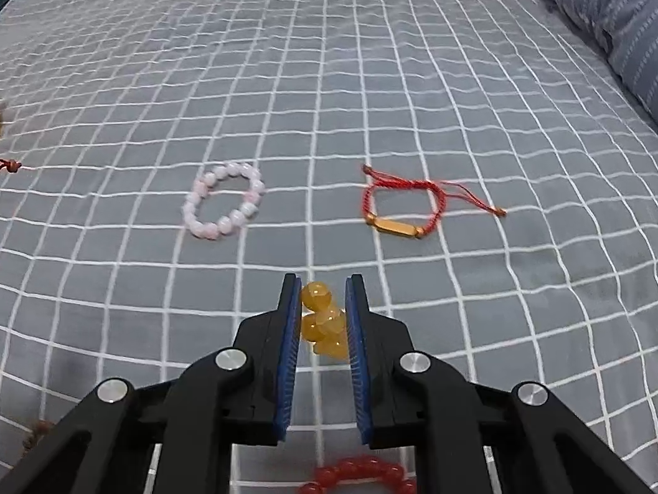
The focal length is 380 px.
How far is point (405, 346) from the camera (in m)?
0.083
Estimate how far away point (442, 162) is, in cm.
33.6
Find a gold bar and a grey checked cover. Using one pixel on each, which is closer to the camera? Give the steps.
Gold bar: at (391, 227), depth ≈ 28.2 cm
Grey checked cover: at (304, 50), depth ≈ 49.1 cm
Depths: 28.2 < 49.1
Closer: gold bar
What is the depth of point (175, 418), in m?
0.055
